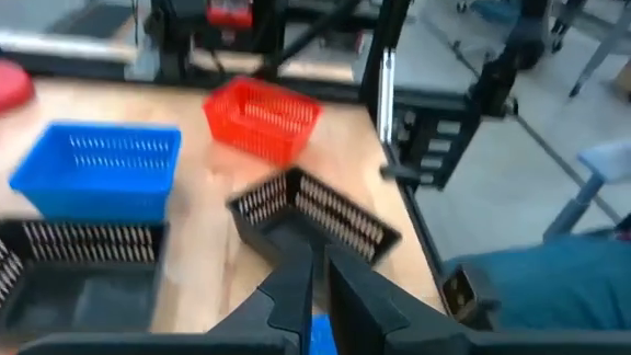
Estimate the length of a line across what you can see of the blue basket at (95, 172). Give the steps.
Actual span ≈ 15.3 cm
Edges: (19, 168), (173, 174)
Apparent span = √((173 − 19)² + (174 − 168)²) = 154 px
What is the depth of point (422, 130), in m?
0.701
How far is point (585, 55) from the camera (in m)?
3.882
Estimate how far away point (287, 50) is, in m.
0.606
